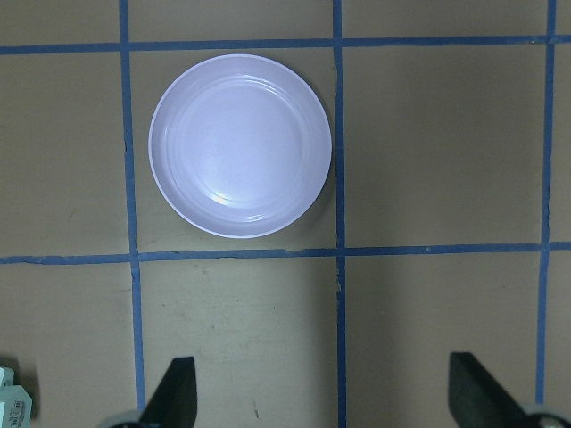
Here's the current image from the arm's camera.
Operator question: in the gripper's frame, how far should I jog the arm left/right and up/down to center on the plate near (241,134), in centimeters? Aligning the claw with the plate near (241,134) in the gripper's frame takes 6.8cm to the left and 11.5cm up.
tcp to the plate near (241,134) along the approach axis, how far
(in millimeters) 328mm or so.
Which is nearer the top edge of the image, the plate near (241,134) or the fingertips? The plate near (241,134) is nearer the top of the image than the fingertips.
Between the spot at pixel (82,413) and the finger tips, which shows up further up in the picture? In the picture, the finger tips appear further up.
